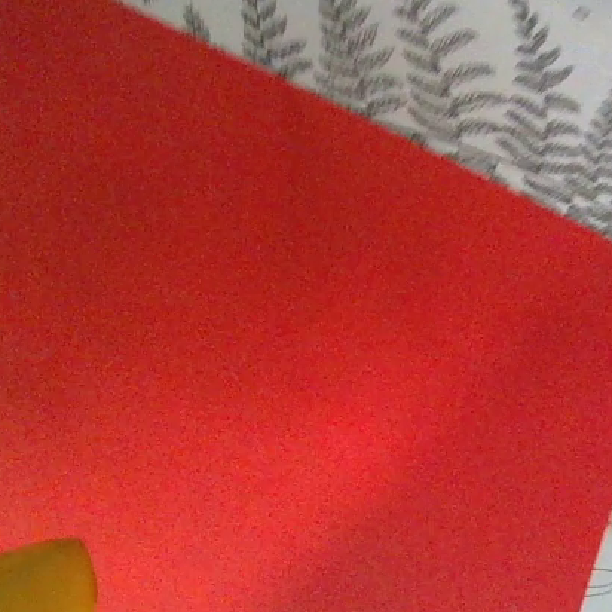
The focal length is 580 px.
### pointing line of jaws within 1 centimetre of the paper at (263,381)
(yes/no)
No

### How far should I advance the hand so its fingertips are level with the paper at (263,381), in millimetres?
52

